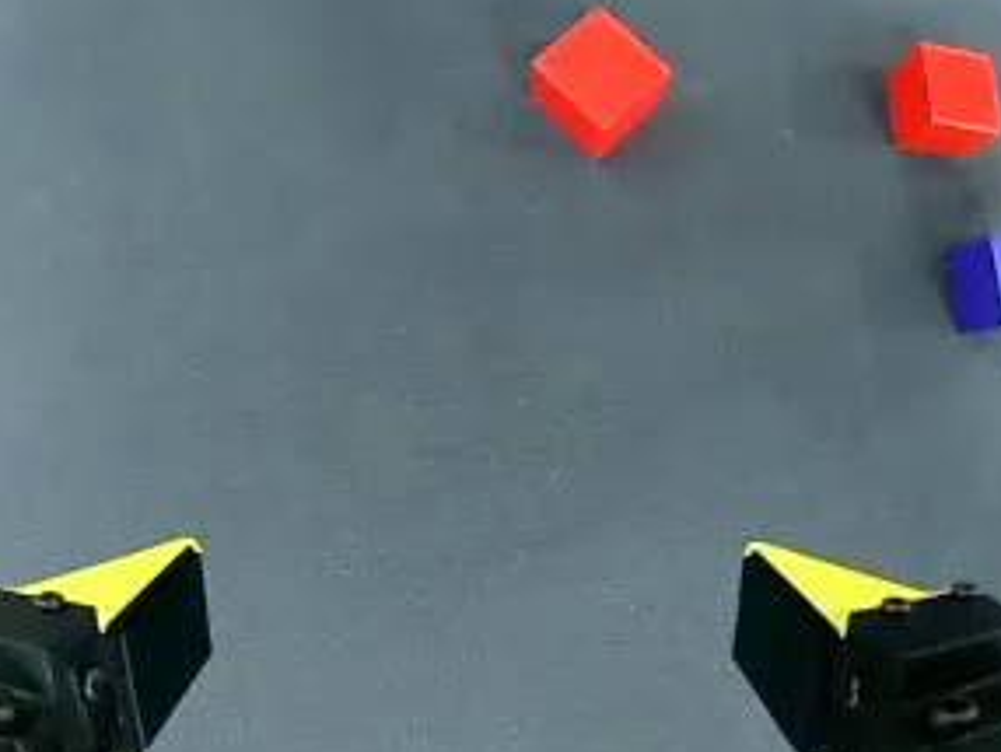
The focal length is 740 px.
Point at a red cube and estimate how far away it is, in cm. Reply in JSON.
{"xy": [593, 78], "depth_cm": 20.9}
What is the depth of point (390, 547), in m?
0.22
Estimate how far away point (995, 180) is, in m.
0.22
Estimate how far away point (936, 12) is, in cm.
23.4
